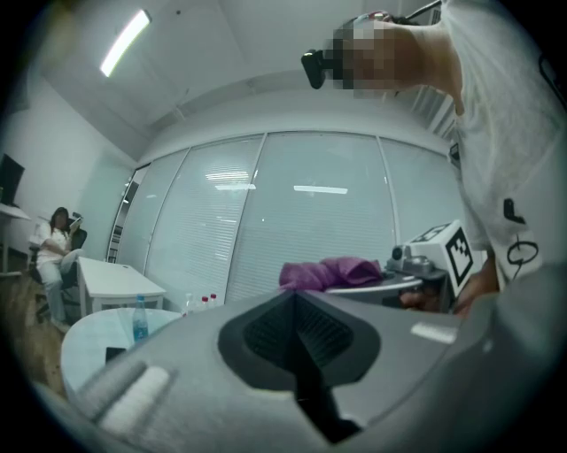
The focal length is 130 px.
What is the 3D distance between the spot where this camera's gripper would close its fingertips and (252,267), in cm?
83.4

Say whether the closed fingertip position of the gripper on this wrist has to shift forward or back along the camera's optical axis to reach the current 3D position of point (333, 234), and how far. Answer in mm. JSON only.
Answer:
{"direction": "forward", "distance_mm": 748}

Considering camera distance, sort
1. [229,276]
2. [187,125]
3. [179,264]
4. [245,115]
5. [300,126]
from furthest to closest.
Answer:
[187,125]
[245,115]
[300,126]
[179,264]
[229,276]

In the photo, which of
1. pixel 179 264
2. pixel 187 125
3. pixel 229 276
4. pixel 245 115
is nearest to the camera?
pixel 229 276

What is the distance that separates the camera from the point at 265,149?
1.18 metres

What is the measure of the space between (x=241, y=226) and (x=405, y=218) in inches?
48.63

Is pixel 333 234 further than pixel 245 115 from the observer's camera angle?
No

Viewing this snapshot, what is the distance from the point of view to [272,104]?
141.9cm

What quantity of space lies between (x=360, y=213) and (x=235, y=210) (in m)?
0.94

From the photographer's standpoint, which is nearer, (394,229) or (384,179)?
(394,229)

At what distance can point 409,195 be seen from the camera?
83.8 centimetres

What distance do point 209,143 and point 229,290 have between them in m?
1.70

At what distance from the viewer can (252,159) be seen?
1.16m

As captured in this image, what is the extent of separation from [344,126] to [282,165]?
80.7 cm

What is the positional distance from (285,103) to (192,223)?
72.02 inches

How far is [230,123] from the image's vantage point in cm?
143.1

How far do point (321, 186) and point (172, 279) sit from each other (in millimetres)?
1523

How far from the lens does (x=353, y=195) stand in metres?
0.92

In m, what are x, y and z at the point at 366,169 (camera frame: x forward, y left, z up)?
(0.961, -0.650, 0.457)

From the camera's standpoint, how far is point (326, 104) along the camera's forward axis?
127.4 cm

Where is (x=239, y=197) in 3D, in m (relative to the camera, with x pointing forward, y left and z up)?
(1.050, 0.394, 0.223)

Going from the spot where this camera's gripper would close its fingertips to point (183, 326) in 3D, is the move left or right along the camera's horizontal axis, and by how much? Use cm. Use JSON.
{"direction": "left", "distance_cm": 6.1}

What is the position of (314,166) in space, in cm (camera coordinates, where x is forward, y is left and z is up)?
(103.5, -21.8, 47.8)

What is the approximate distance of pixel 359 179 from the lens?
0.95m

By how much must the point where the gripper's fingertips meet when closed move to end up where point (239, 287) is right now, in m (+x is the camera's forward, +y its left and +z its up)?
(0.731, 0.339, -0.387)

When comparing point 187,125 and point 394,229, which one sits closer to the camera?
point 394,229

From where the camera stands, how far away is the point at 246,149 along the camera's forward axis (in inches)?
48.26
